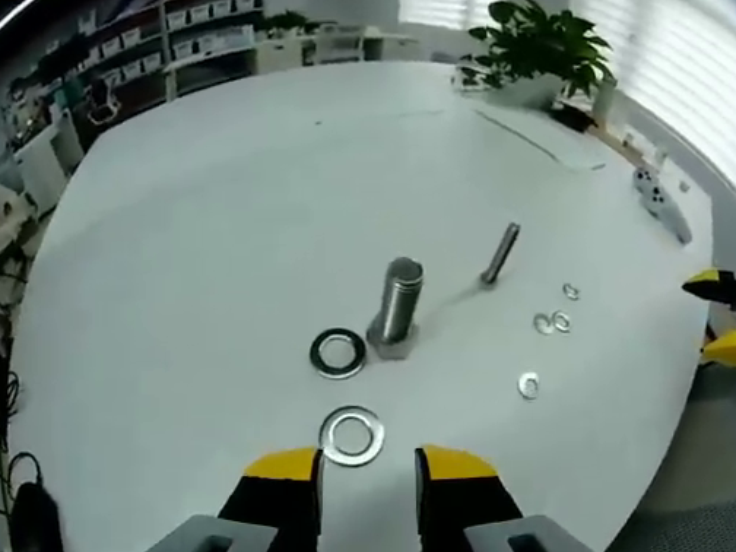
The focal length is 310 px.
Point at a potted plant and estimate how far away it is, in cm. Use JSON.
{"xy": [510, 66], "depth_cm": 54.4}
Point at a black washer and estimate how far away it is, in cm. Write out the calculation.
Position in the image: (335, 373)
Edge pixels: (310, 352), (365, 352)
Apparent size = 365 - 310 = 55 px
True size ≈ 3.6 cm
Distance from the camera = focal length × true size / apparent size = 310 × 3.6 / 55 = 20.3 cm
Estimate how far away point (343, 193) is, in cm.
30.2
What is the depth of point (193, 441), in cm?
16.1
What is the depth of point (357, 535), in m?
0.136
